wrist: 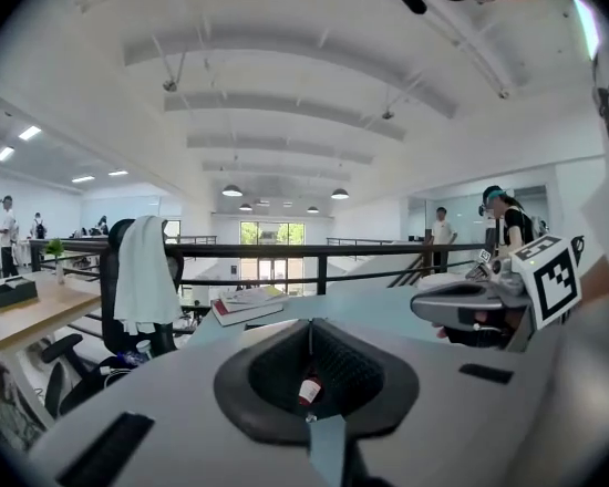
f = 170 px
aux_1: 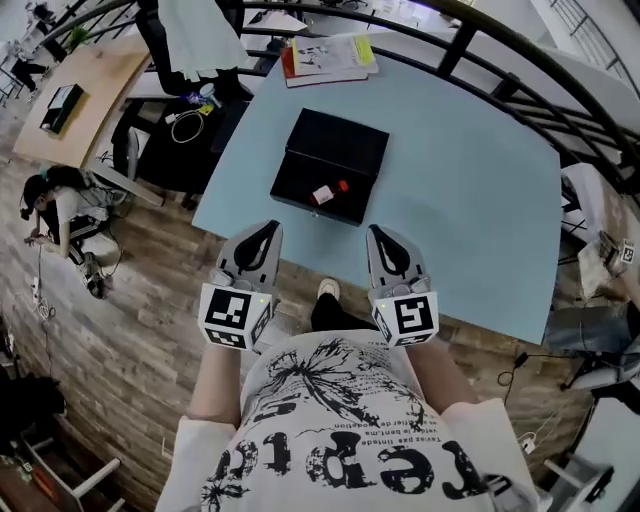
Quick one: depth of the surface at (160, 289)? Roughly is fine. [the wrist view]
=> 2 ft
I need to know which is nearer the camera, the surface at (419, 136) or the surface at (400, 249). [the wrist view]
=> the surface at (400, 249)
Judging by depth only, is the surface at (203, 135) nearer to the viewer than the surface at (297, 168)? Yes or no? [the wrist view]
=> yes
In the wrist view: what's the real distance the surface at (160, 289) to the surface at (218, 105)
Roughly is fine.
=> 12 ft
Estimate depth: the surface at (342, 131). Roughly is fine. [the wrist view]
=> 12 ft
